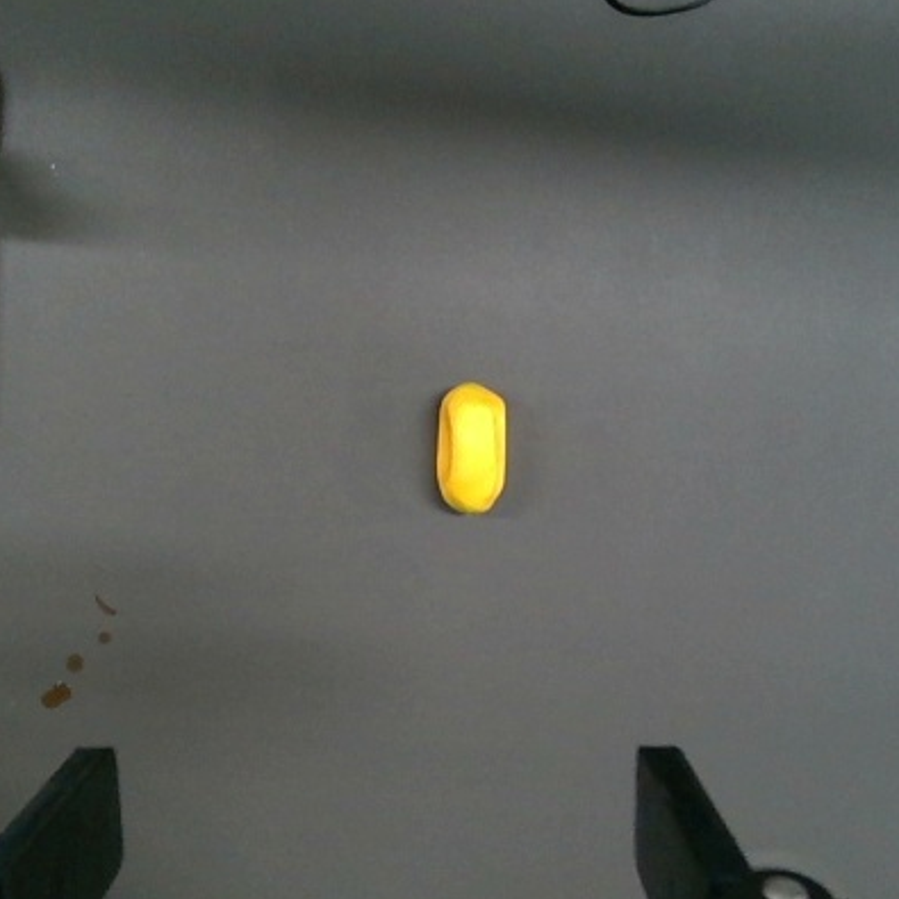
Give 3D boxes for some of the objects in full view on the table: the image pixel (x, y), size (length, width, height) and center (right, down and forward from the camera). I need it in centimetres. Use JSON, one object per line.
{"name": "yellow computer mouse", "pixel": [472, 415], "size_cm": [7.9, 3.9, 4.7], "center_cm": [1.2, -0.2, 56.3]}

